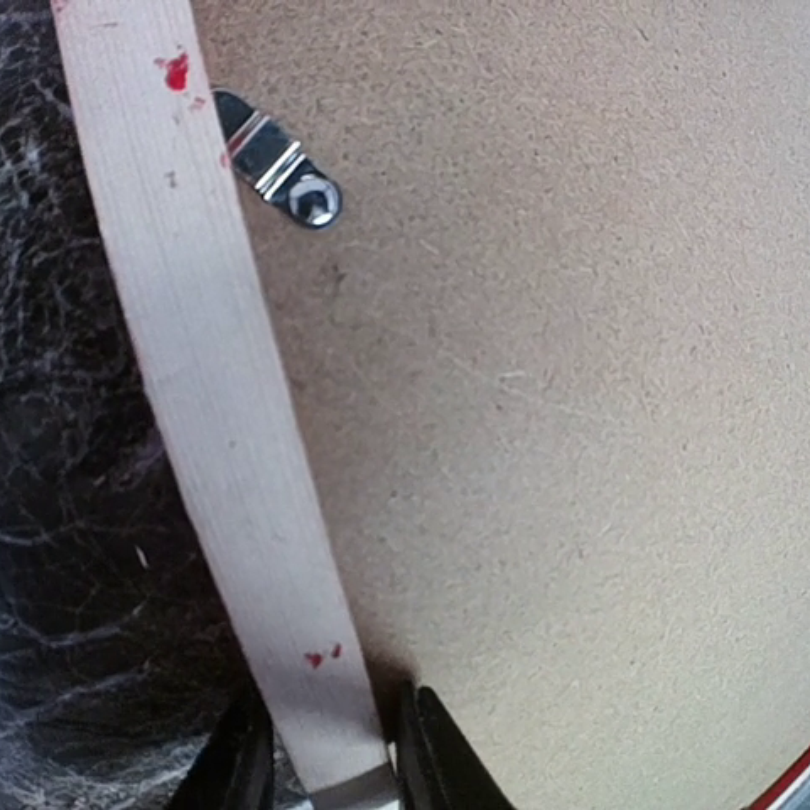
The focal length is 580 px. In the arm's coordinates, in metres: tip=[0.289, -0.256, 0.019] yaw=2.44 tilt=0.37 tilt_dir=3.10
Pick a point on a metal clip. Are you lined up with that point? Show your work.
Metal clip: at (270, 161)
Going straight down, the gripper lands at: (334, 713)
Offset right in the image: about -0.007 m
Offset up in the image: about 0.090 m
Image right, in the arm's axes = (cos(yaw), sin(yaw)) = (cos(2.44), sin(2.44)) = (-0.764, 0.645)
Image up, in the arm's axes = (-sin(yaw), cos(yaw)) = (-0.645, -0.764)
Move = offset right * image right + offset up * image up = -0.007 * (-0.764, 0.645) + 0.090 * (-0.645, -0.764) = (-0.053, -0.073) m
New position = tip + move = (0.289, -0.256) + (-0.053, -0.073) = (0.236, -0.329) m
Distance to move = sqrt((-0.053)^2 + (-0.073)^2) = 0.090 m
Lined up (within 0.02 m)? 0.090 >= 0.02, so no
